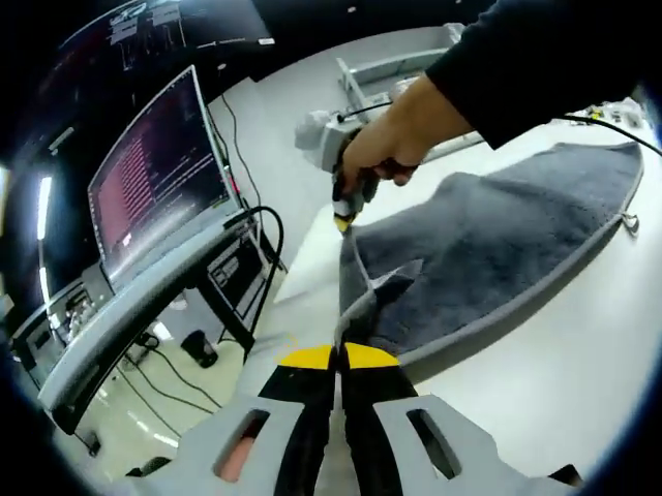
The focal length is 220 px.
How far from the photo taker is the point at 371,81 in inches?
81.58

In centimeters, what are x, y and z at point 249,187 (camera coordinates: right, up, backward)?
(-100.8, 70.9, -239.8)

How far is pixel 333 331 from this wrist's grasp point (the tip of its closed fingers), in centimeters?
6.1

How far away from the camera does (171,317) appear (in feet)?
5.331

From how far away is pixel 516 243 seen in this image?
0.156m

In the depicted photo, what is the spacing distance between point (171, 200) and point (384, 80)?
290.9cm

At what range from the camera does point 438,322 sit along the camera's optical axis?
136 mm

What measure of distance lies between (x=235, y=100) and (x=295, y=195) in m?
1.510

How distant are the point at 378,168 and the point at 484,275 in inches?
6.99

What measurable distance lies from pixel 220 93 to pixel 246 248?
207.0 centimetres

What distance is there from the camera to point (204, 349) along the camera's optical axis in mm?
1474

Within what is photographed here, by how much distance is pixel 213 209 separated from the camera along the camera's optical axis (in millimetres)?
215

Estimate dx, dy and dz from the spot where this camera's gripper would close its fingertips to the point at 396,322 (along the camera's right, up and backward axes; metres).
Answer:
(0.049, -0.006, -0.029)

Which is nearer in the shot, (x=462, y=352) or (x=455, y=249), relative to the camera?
(x=462, y=352)

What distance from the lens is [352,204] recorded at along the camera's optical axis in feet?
0.952

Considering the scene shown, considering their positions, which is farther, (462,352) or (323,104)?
(323,104)

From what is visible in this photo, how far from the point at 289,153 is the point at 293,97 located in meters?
0.772

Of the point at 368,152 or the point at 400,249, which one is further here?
the point at 400,249

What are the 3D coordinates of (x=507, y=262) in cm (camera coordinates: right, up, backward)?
(14.7, -1.3, -14.5)

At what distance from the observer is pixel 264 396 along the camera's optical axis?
62mm

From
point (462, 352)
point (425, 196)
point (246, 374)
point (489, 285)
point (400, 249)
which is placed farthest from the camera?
point (425, 196)

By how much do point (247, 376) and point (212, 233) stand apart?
129 mm

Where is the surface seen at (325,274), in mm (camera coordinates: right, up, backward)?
(-14, -38, -306)

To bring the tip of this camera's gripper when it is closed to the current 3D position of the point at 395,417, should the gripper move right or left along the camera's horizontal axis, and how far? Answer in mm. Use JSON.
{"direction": "right", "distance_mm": 22}

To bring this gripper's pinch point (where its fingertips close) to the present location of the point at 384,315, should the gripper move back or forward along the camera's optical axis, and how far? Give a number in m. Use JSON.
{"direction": "forward", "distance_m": 0.038}

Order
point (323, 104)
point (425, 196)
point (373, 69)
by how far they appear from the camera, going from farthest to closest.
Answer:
point (323, 104) > point (373, 69) > point (425, 196)

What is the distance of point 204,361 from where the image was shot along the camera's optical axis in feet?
4.734
